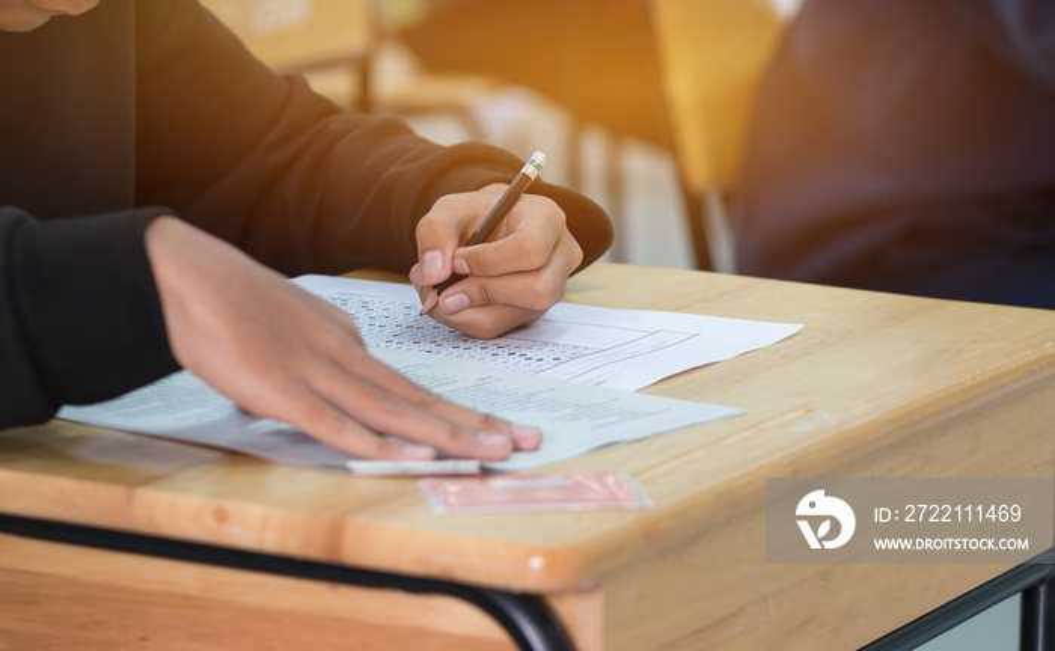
Guess how far the exam paper located at column 433, row 372 is from the lens. Report lengths in mm.
922 millimetres.

How long is the exam paper located at column 433, row 372, as best you can tell, in mm?
310 millimetres.

